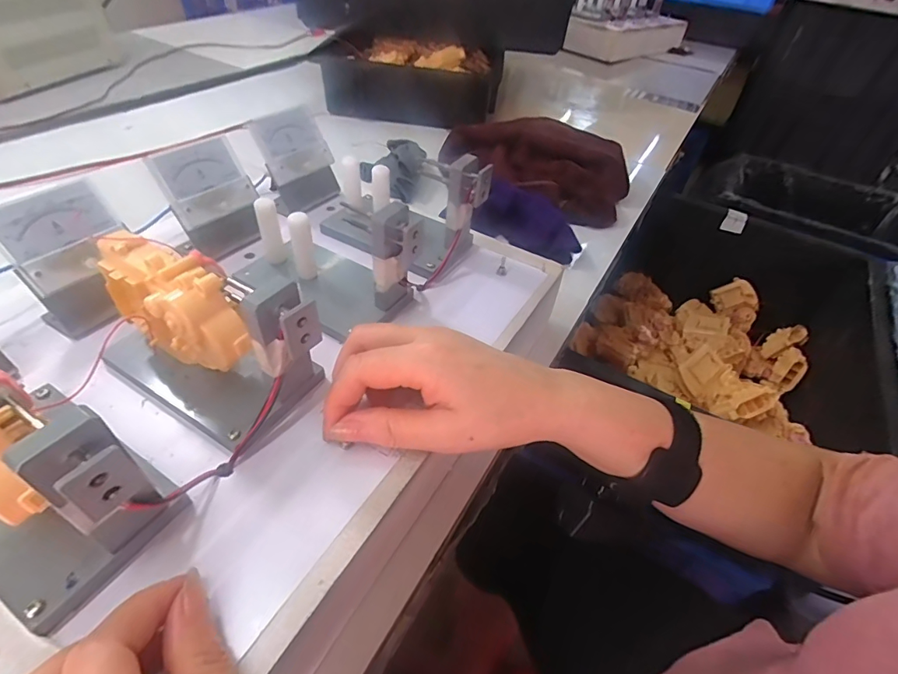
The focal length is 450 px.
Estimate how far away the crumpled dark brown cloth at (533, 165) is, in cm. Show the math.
Edge pixels: (458, 126), (623, 198)
True size ≈ 26.1 cm
Apparent size = √((623 − 458)² + (198 − 126)²) = 180 px
Depth = focal length × true size ÷ apparent size = 450 × 26.1 ÷ 180 = 65.2 cm
